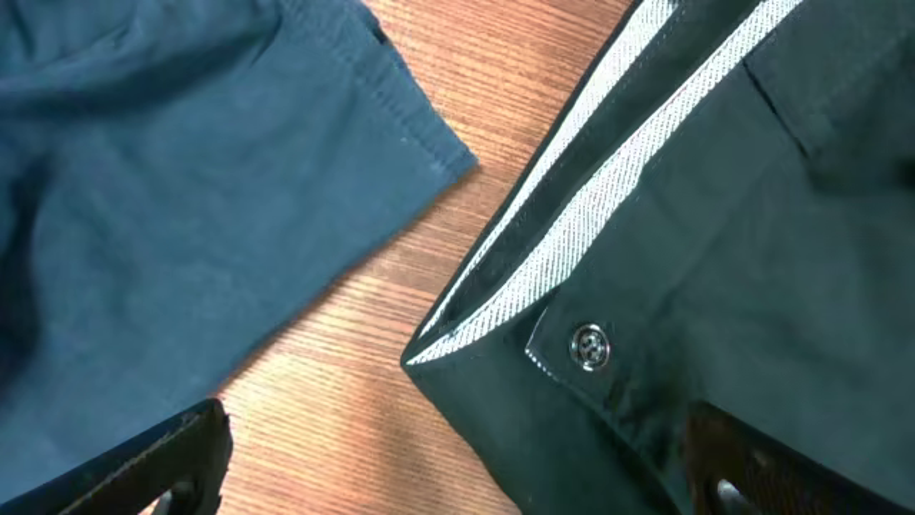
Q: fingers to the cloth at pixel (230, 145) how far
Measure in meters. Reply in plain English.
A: The cloth at pixel (230, 145) lies roughly 0.125 meters from the fingertips.
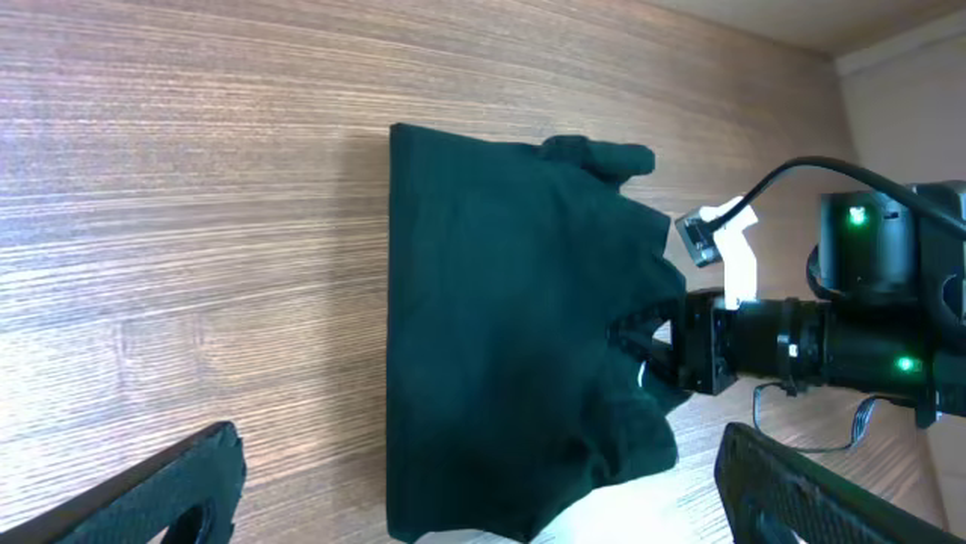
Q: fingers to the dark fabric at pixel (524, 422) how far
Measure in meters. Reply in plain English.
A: The dark fabric at pixel (524, 422) lies roughly 0.286 meters from the fingertips.
